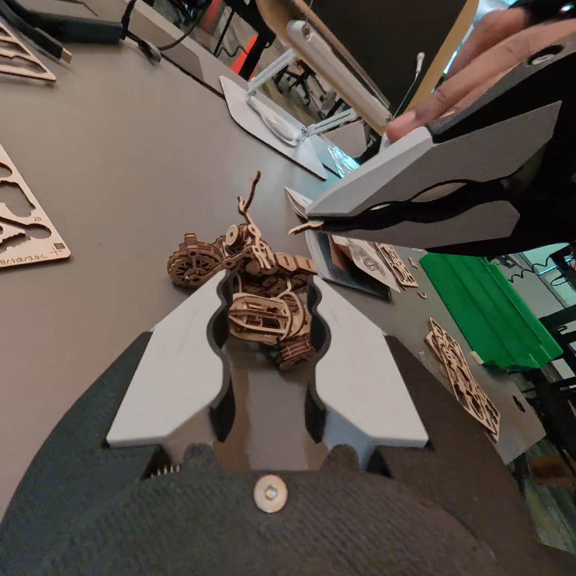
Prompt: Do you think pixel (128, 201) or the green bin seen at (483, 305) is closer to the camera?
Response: Pixel (128, 201)

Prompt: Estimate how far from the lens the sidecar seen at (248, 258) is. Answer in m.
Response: Approximately 0.186 m

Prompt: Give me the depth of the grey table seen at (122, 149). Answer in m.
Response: Approximately 0.241 m

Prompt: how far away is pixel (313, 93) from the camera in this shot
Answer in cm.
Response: Approximately 517.8 cm

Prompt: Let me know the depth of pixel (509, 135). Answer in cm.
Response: Approximately 11.5 cm

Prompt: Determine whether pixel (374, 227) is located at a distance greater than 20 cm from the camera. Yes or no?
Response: No

